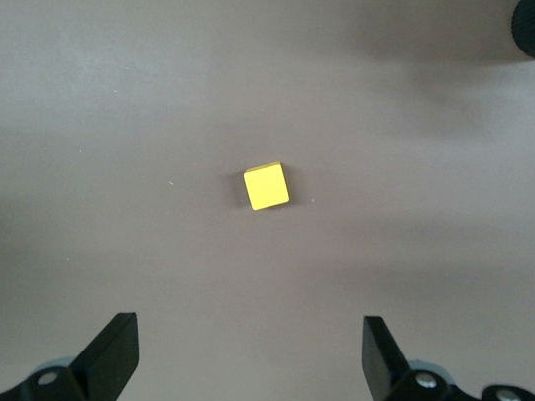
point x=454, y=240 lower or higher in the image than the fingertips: higher
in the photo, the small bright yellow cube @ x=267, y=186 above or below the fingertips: above
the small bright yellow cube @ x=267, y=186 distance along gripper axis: 32.4 cm
